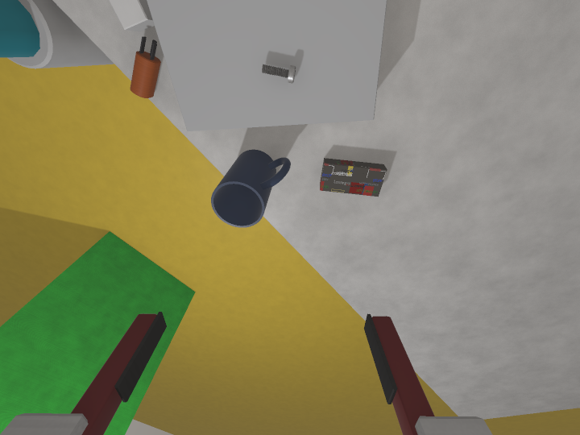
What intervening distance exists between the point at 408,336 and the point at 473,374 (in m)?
0.279

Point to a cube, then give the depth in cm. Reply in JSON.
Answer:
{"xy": [133, 14], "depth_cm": 25.7}

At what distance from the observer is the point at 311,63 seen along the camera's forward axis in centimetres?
23.9

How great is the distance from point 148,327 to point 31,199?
1802 millimetres

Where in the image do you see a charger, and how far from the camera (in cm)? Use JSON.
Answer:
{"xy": [145, 71], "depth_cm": 29.1}

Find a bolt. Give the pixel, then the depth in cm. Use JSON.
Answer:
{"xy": [280, 72], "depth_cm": 23.6}

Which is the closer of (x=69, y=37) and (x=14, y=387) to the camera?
(x=69, y=37)

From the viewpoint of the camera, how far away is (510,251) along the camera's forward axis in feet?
1.417

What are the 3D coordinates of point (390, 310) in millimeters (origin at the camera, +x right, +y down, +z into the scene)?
(232, 215, 554)

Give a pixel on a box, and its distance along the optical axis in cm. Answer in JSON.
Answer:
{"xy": [275, 35], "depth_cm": 22.9}

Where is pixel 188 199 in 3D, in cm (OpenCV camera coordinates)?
(-51.7, -9.2, 121.6)

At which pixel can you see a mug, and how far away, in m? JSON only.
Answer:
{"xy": [242, 198], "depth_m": 0.360}

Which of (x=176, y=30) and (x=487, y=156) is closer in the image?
(x=176, y=30)

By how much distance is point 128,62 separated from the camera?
312 millimetres

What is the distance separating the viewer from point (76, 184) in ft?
4.006

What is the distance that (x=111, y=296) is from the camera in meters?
1.231

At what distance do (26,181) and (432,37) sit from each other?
5.895ft

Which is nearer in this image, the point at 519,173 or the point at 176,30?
the point at 176,30

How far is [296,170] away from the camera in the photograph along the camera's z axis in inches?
14.85

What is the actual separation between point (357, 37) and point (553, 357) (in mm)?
884

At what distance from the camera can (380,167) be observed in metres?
0.346

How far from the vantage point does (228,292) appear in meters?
1.613
